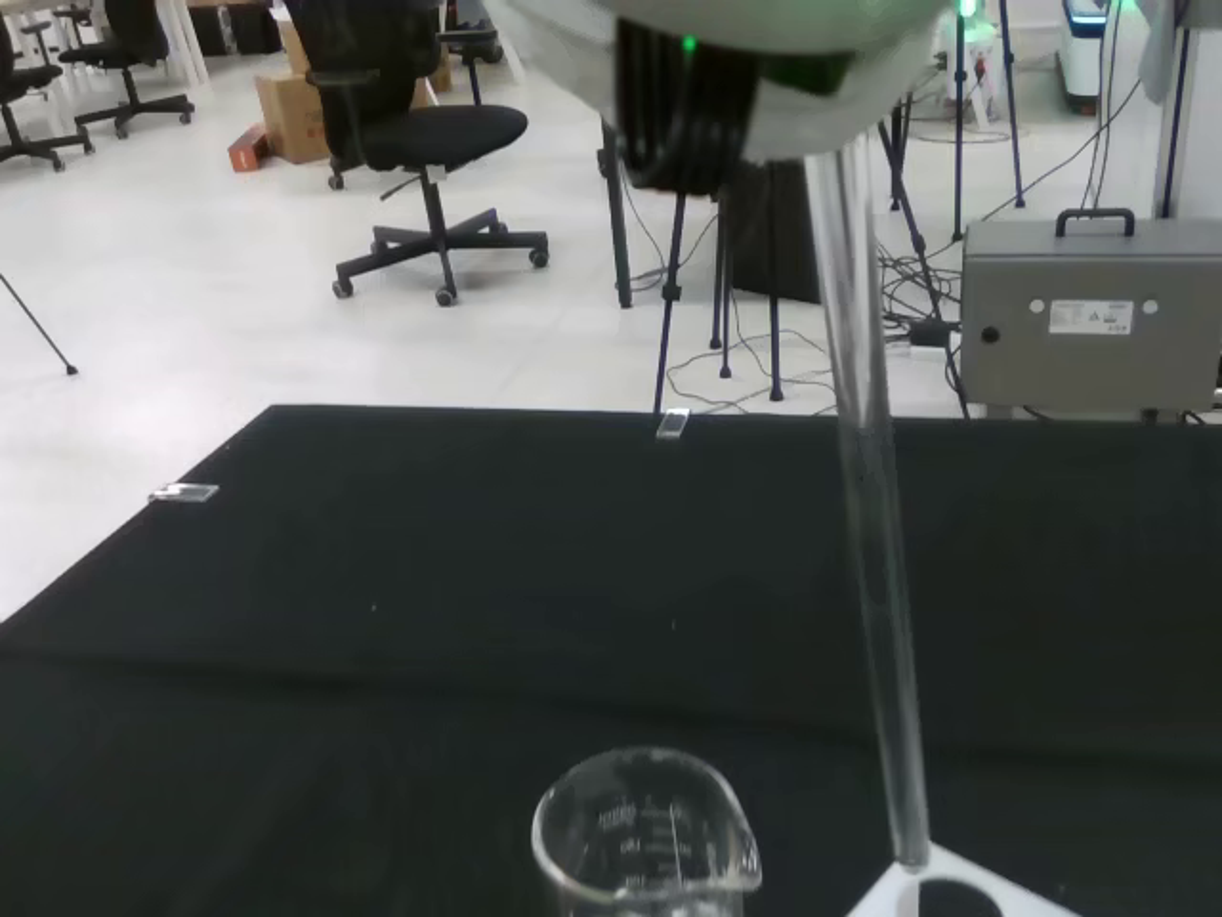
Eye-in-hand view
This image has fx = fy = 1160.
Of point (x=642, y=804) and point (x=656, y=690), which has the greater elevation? point (x=642, y=804)
